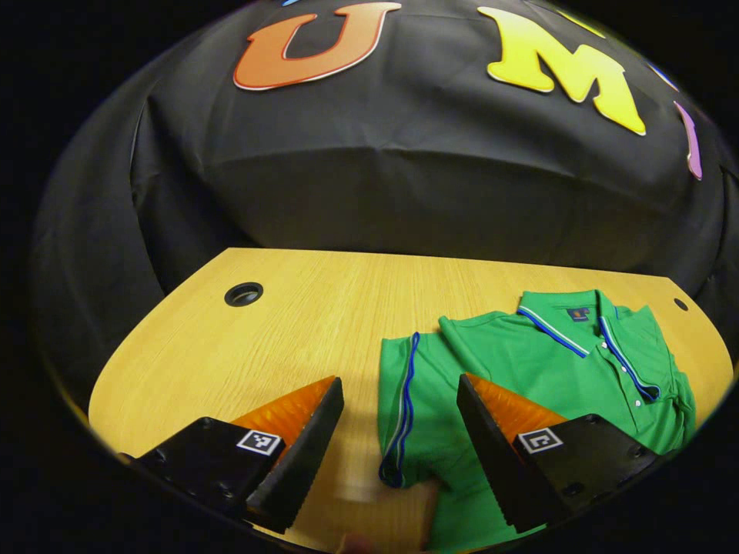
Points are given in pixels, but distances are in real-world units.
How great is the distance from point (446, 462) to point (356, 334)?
0.451ft

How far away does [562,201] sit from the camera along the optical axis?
267 millimetres

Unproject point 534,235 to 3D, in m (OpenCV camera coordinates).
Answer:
(0.249, -0.074, 0.310)

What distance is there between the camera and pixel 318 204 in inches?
13.38

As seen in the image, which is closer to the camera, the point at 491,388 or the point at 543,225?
the point at 491,388

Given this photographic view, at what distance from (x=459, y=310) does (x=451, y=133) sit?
0.253m

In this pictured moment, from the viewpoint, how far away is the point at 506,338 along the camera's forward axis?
0.193m

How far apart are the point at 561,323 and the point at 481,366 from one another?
125 millimetres

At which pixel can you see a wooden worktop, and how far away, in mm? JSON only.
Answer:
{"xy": [284, 322], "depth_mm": 220}

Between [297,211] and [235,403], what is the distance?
0.301m

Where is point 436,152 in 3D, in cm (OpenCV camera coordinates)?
(8.2, -18.6, 27.5)

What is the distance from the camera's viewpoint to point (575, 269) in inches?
11.92

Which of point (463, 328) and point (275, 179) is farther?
point (275, 179)

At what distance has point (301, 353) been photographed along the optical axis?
7.32 inches

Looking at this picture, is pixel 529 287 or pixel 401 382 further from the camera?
pixel 529 287

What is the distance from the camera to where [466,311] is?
0.228 metres

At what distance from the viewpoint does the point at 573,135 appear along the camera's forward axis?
0.204m

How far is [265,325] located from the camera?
0.705 feet

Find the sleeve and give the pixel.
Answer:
(397, 408)
